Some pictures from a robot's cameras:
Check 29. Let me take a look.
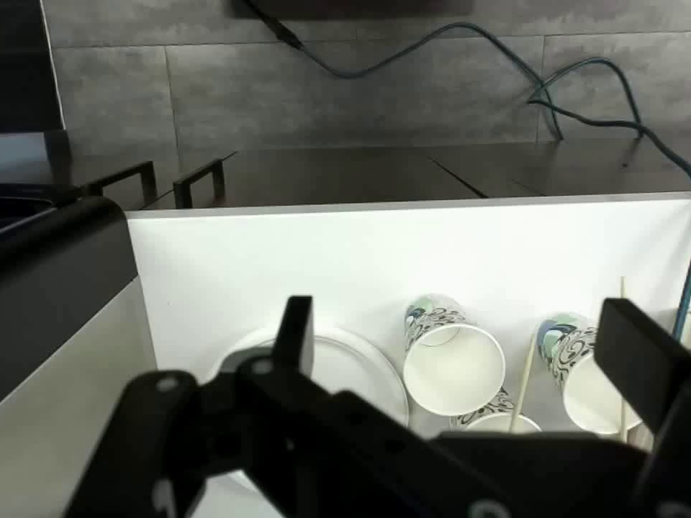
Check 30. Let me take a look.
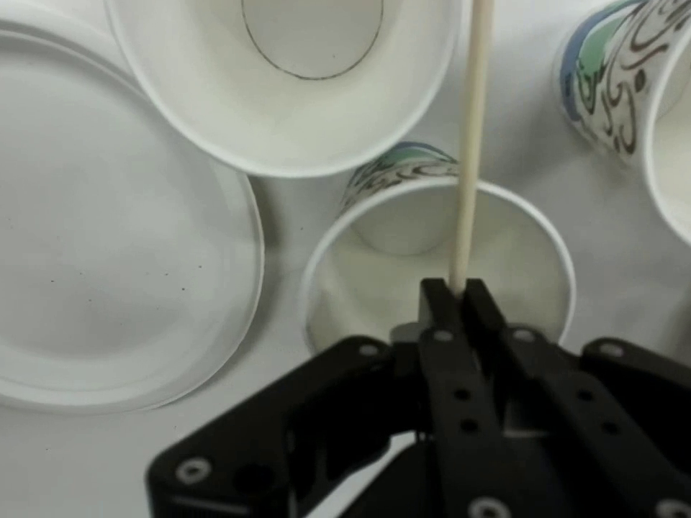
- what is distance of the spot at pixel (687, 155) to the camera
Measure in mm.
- Roughly 218 millimeters
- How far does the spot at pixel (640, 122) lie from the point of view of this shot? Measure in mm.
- Roughly 148 millimeters
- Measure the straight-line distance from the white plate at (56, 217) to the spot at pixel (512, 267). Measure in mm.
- Roughly 229 millimeters
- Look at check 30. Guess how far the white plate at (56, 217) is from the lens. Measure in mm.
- Roughly 275 millimeters
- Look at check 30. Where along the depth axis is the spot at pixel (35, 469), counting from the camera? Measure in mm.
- Roughly 359 millimeters
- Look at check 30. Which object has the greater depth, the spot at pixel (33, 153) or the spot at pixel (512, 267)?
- The spot at pixel (33, 153)
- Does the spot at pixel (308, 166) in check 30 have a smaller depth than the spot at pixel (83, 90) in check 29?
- Yes
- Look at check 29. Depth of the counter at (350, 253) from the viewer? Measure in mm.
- Roughly 535 millimeters
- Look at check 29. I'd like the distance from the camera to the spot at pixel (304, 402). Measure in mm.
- Roughly 97 millimeters
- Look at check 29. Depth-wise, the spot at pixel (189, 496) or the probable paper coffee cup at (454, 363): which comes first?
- The spot at pixel (189, 496)
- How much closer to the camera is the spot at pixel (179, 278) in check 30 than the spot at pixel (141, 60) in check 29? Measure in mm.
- 997 millimeters
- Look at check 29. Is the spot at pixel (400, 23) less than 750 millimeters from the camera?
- No
